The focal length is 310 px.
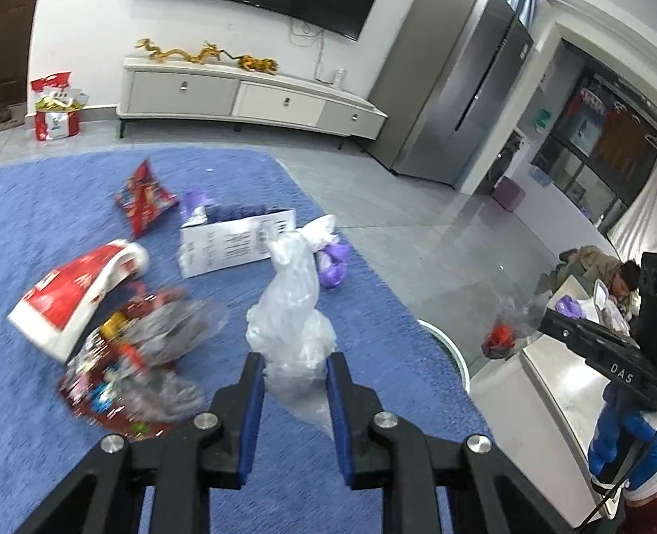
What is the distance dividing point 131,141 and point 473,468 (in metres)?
1.755

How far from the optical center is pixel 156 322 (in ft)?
0.644

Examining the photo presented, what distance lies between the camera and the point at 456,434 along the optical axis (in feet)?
0.907

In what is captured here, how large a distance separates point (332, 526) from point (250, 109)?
1878 mm

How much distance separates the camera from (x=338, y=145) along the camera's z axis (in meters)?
2.283

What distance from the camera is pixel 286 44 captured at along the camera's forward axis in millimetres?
1631

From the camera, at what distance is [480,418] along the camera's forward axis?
30.2 cm

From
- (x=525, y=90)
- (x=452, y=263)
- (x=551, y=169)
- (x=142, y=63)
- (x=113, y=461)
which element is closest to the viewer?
(x=113, y=461)

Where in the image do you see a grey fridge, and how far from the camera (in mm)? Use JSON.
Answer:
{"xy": [458, 94], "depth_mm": 1909}

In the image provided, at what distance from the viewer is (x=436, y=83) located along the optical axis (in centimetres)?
182.2

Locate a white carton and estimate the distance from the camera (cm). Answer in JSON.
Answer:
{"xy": [235, 242], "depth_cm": 30.4}

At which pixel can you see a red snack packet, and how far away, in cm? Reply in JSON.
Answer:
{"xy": [143, 199], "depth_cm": 27.7}

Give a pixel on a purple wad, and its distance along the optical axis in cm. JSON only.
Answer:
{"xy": [334, 262], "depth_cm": 34.9}

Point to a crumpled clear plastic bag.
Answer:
(291,308)

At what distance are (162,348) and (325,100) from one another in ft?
6.551

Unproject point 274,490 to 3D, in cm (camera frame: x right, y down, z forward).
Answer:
(-3.5, 16.2, 18.3)

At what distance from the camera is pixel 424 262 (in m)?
1.507

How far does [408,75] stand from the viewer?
1.975m

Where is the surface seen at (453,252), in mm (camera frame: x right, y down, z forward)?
(749, -90, 1759)

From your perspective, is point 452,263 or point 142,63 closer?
point 142,63

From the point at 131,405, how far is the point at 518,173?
4.479 meters

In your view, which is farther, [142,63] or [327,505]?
[142,63]
